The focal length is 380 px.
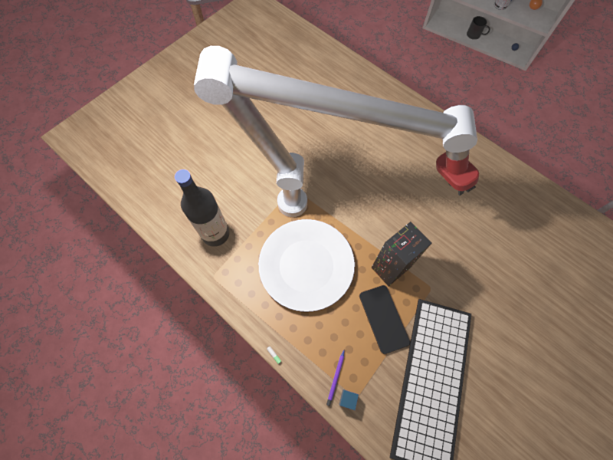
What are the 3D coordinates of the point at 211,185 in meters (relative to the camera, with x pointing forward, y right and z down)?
(1.087, -0.268, -0.125)

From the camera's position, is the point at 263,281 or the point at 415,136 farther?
the point at 415,136

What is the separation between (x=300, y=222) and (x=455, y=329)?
1.518ft

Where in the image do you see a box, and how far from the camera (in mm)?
(400, 253), 811 mm

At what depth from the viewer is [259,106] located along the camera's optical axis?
47.02 inches

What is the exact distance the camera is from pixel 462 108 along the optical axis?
73.5 cm

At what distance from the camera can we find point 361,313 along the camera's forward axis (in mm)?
950

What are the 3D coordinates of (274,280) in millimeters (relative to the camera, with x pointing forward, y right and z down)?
(969, -80, 128)

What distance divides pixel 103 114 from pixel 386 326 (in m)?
1.035

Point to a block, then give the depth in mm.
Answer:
[349, 399], 845 mm

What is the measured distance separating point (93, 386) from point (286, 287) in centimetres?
121.3

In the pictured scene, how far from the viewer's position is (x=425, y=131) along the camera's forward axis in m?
0.723

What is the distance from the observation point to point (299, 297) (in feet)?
3.134

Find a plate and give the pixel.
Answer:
[306,265]

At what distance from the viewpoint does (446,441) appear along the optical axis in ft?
2.733

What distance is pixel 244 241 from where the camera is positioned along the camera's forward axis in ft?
3.359

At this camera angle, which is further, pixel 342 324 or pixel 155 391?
pixel 155 391

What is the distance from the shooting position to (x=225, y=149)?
44.60 inches

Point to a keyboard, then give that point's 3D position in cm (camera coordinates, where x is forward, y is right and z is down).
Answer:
[432, 384], at (87.4, 28.6, 35.1)

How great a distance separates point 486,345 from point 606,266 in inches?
15.80

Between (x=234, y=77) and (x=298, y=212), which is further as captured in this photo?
(x=298, y=212)
